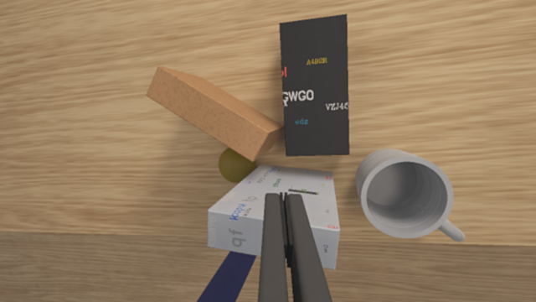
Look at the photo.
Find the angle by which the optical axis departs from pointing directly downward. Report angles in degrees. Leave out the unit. 15
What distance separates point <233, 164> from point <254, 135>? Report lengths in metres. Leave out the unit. 0.07
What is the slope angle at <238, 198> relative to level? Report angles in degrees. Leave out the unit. 90
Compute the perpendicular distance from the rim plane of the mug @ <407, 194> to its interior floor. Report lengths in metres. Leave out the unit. 0.06
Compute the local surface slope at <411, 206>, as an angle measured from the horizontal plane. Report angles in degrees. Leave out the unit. 87
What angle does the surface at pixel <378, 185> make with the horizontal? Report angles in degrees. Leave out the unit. 0
